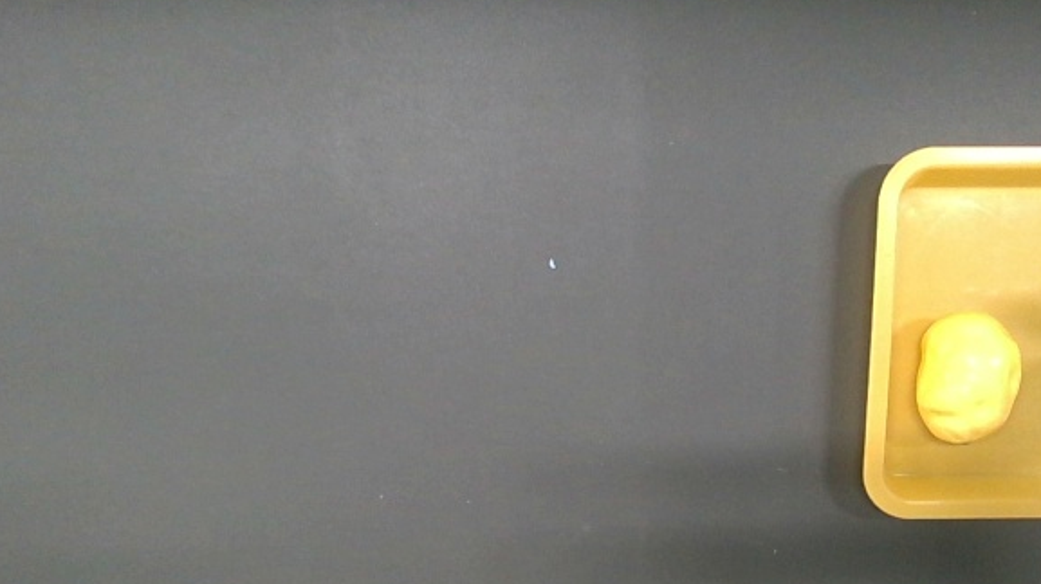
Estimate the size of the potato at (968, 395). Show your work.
Real span ≈ 9.0 cm
Edge pixels: (968, 312), (968, 442)
Span in the image = 442 - 312 = 130 px
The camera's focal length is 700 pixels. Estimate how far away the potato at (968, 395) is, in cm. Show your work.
Depth = focal length × real span / span in the image = 700 × 9.0 / 130 = 48.5 cm
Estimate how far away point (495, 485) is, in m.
0.533
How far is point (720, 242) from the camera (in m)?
0.505
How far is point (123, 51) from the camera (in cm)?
48.7
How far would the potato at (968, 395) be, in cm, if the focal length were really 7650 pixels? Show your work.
Depth = focal length × real span / span in the image = 7650 × 9.0 / 130 = 529.6 cm
